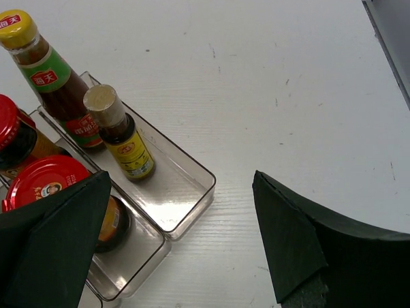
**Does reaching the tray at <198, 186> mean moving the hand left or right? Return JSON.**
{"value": "right"}

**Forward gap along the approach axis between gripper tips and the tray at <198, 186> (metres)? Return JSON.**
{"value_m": 0.097}

